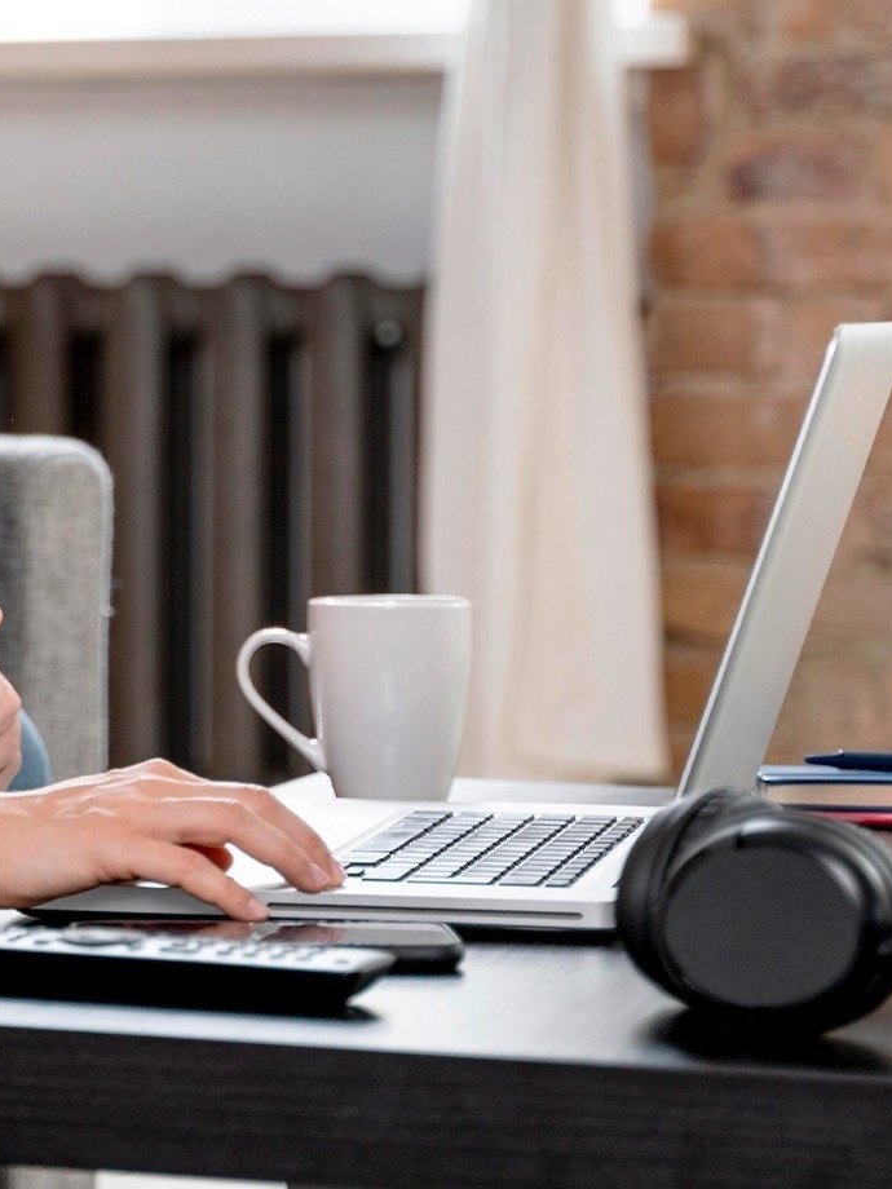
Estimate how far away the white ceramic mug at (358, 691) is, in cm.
265.4
